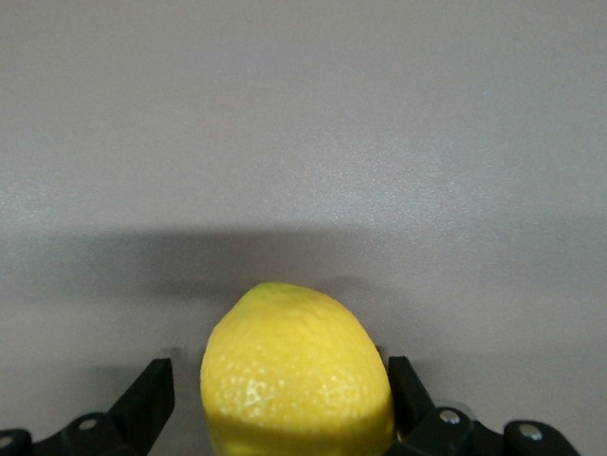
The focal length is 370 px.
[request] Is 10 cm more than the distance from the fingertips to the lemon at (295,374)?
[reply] Yes
